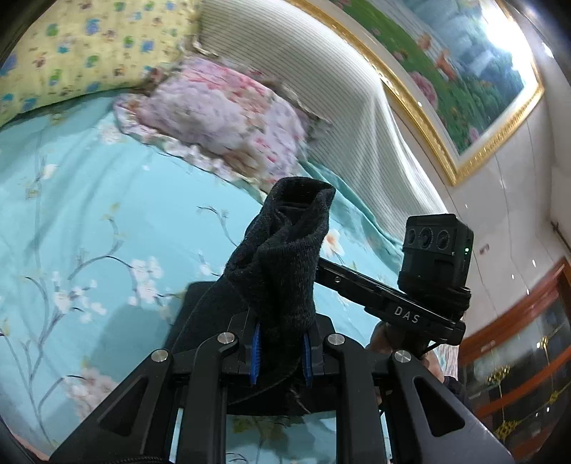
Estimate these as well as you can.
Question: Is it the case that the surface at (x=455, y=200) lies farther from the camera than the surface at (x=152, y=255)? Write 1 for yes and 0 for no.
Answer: 1

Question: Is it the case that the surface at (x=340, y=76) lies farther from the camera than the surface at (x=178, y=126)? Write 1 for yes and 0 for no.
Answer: 1

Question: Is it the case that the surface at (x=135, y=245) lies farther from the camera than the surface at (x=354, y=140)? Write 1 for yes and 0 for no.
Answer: 0

